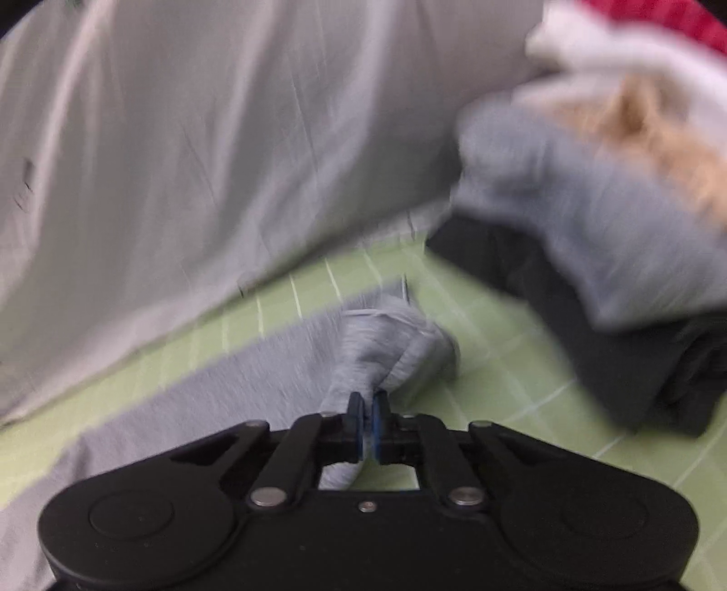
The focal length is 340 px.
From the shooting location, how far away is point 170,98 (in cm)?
21.1

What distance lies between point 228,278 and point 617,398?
1.116 ft

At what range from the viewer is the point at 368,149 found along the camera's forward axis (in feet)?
0.91

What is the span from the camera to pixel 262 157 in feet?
0.88

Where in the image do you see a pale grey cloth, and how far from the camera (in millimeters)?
(218, 146), 252 millimeters

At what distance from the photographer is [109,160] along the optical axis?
0.730 ft

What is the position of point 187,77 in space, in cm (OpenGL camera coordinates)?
(-15.9, 20.3, -20.3)

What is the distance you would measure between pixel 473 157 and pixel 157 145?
271mm

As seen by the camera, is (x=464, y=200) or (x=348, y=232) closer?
(x=464, y=200)

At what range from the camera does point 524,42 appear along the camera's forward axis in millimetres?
219

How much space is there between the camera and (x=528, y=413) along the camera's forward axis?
0.556 ft

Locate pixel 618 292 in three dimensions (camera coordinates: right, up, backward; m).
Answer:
(0.090, 0.008, -0.099)

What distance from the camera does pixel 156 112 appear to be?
21.4cm

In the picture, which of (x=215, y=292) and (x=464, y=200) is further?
(x=215, y=292)

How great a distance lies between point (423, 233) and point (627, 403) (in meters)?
0.26

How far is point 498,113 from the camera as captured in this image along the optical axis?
0.591 ft

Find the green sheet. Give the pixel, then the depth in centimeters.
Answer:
(495, 364), 20.0 centimeters

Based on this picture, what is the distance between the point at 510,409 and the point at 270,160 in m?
0.27

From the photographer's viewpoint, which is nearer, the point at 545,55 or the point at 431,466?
the point at 431,466

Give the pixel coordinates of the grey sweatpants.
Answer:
(382, 346)
